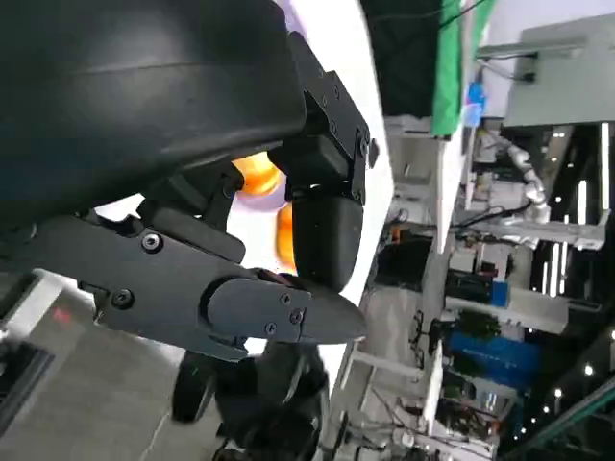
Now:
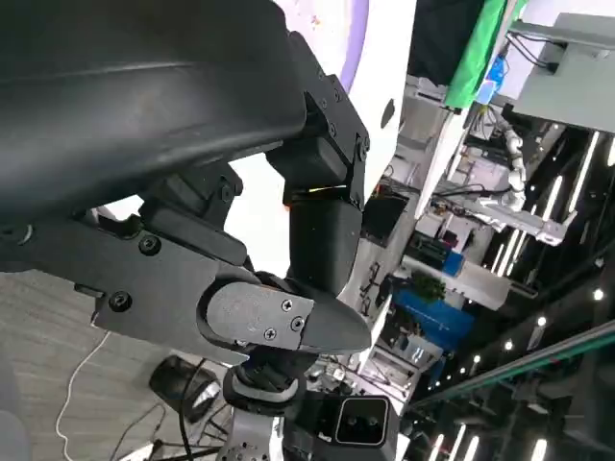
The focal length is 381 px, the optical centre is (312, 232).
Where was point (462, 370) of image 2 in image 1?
[546, 409]
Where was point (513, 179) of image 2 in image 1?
[530, 192]
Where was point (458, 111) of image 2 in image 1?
[448, 138]
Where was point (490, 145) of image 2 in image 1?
[497, 166]
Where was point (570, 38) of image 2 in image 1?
[539, 48]
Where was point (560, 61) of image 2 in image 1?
[536, 70]
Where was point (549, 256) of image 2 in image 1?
[598, 263]
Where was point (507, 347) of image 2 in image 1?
[588, 372]
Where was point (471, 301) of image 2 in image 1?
[531, 329]
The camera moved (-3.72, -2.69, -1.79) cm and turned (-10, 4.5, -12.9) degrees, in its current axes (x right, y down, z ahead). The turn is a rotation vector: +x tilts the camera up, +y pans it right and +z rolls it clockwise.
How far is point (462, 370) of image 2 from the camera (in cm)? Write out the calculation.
In image 1: (546, 409)
Lens distortion: small
Without the rotation = (546, 409) rotated by (10, -4.5, 12.9) degrees = (460, 367)
Parallax in y = 367 − 370 = -3 px, too small to triangulate
Depth by eye ≈ 483.7 cm
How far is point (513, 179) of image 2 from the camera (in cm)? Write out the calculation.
In image 1: (530, 192)
Lens distortion: small
Without the rotation = (530, 192) rotated by (10, -4.5, 12.9) degrees = (507, 173)
Parallax in x = 507 − 513 = -6 px, too small to triangulate
Depth by eye ≈ 203.6 cm
